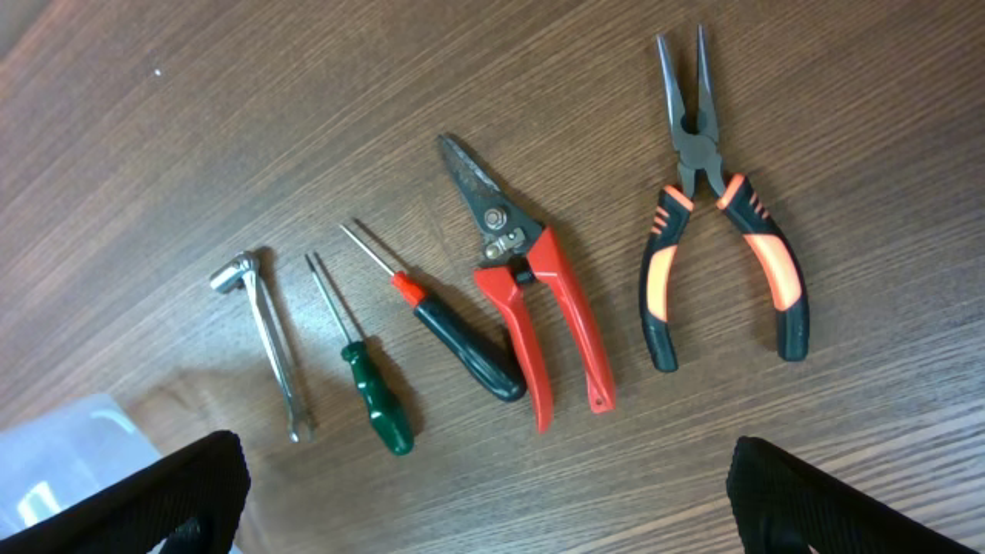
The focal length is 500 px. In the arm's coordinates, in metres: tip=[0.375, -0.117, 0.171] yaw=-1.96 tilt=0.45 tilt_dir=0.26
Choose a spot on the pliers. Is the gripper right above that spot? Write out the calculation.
Pliers: at (525, 259)
Going straight down, the gripper lands at: (579, 321)
Gap right in the image ≈ -0.031 m
Gap up in the image ≈ 0.031 m
Image right, in the arm's axes = (cos(yaw), sin(yaw)) = (cos(-1.96), sin(-1.96)) = (-0.379, -0.925)
Image up, in the arm's axes = (-sin(yaw), cos(yaw)) = (0.925, -0.379)
Move = gap right × image right + gap up × image up = -0.031 × (-0.379, -0.925) + 0.031 × (0.925, -0.379) = (0.040, 0.017) m
Target = tip + move = (0.375, -0.117) + (0.040, 0.017) = (0.415, -0.100) m
Distance to move = √(0.040² + 0.017²) = 0.043 m
Lined up (within 0.02 m)? 0.043 ≥ 0.02, so no
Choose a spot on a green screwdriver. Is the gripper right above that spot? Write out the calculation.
Green screwdriver: at (388, 417)
Going straight down, the gripper lands at: (579, 321)
Gap right in the image ≈ -0.110 m
Gap up in the image ≈ -0.064 m
Image right, in the arm's axes = (cos(yaw), sin(yaw)) = (cos(-1.96), sin(-1.96)) = (-0.379, -0.925)
Image up, in the arm's axes = (-sin(yaw), cos(yaw)) = (0.925, -0.379)
Move = gap right × image right + gap up × image up = -0.110 × (-0.379, -0.925) + (-0.064) × (0.925, -0.379) = (-0.018, 0.126) m
Target = tip + move = (0.375, -0.117) + (-0.018, 0.126) = (0.357, 0.009) m
Distance to move = √((-0.018)² + 0.126²) = 0.127 m
Lined up (within 0.02 m)? 0.127 ≥ 0.02, so no
